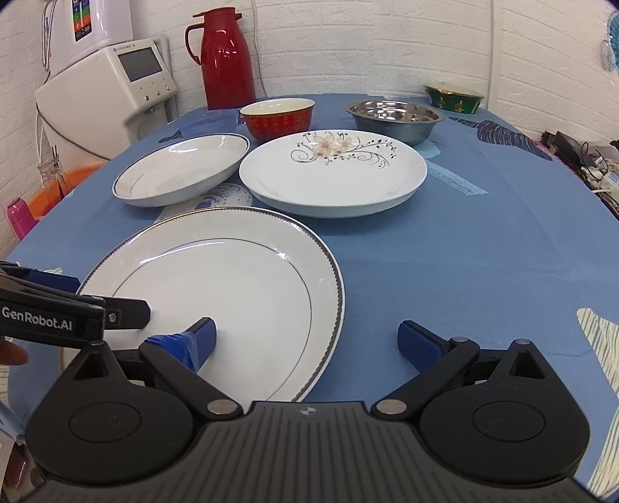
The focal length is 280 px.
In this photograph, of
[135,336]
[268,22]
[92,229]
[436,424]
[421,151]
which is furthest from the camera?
[268,22]

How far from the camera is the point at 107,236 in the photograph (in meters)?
0.26

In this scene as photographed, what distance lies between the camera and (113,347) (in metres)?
0.15

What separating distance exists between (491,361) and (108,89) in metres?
0.87

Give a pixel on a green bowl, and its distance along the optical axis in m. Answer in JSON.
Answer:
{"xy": [455, 99], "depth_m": 0.551}

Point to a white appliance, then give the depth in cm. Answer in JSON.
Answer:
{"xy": [108, 93], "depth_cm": 53.6}

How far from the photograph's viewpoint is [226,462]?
0.04 metres

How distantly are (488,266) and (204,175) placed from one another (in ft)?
1.03

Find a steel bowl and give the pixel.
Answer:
(395, 116)

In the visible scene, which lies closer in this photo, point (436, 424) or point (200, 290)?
point (436, 424)

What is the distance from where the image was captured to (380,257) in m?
0.21

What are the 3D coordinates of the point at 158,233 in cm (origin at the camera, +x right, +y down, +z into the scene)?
(-12.0, -1.5, 20.6)

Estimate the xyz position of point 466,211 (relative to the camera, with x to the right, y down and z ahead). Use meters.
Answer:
(0.150, -0.039, 0.245)

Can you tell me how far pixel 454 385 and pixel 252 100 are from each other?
801 mm

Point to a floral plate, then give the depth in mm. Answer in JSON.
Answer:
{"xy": [333, 174], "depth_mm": 304}

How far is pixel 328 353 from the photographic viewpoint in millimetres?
109

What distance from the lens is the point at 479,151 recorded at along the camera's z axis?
365 mm

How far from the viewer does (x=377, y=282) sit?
0.616 ft

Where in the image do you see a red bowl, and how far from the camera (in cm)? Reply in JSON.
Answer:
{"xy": [277, 118], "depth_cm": 35.1}

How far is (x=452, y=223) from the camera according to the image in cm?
23.2

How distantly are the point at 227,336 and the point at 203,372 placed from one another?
1.02 inches

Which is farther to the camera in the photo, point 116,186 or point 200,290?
point 116,186

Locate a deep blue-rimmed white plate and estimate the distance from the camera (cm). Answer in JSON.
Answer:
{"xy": [182, 170], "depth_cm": 34.0}
